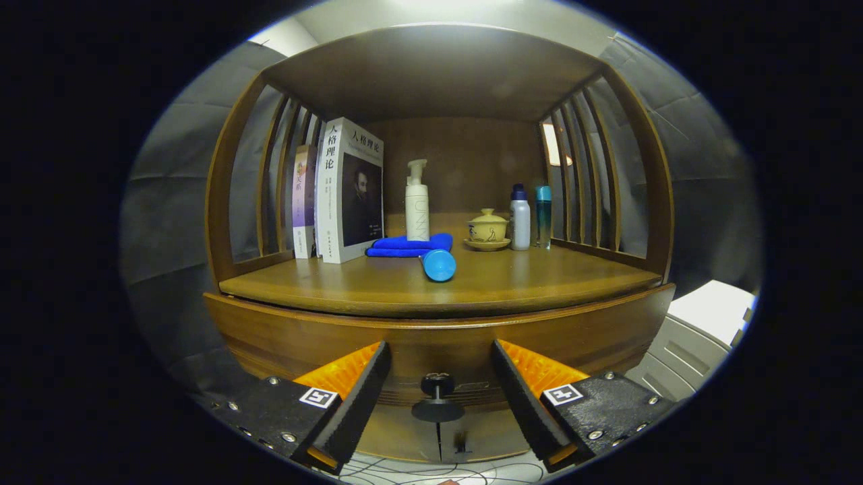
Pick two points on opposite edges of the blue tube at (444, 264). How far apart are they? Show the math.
Physical size ≈ 3.4 cm
Opposite edges: (423, 268), (456, 263)
Size in the image = √((456 − 423)² + (268 − 263)²) = 33 px
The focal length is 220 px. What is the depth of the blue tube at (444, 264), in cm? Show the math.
Depth = focal length × physical size / size in the image = 220 × 3.4 / 33 = 22.7 cm
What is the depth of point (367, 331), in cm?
13.9
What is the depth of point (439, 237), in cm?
43.4
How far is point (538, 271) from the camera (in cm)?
23.8
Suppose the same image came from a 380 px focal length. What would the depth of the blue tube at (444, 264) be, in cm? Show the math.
Depth = focal length × physical size / size in the image = 380 × 3.4 / 33 = 39.2 cm
